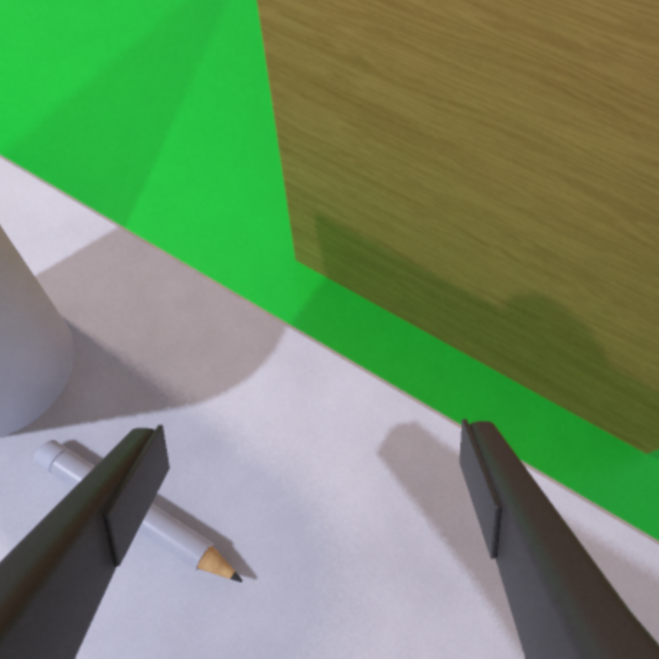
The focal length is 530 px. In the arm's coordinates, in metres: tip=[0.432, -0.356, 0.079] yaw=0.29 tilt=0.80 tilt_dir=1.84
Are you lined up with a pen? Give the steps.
Pen: at (155, 522)
Spot straight below the gripper: (323, 487)
Offset right in the image ≈ -0.059 m
Offset up in the image ≈ -0.012 m
Image right, in the arm's axes = (cos(yaw), sin(yaw)) = (cos(0.29), sin(0.29)) = (0.958, 0.286)
Image up, in the arm's axes = (-sin(yaw), cos(yaw)) = (-0.286, 0.958)
Move = offset right × image right + offset up × image up = -0.059 × (0.958, 0.286) + (-0.012) × (-0.286, 0.958) = (-0.053, -0.028) m
Target = tip + move = (0.432, -0.356) + (-0.053, -0.028) = (0.379, -0.384) m
Length of the move = √((-0.053)² + (-0.028)²) = 0.060 m
Lined up (within 0.02 m)? 0.060 ≥ 0.02, so no
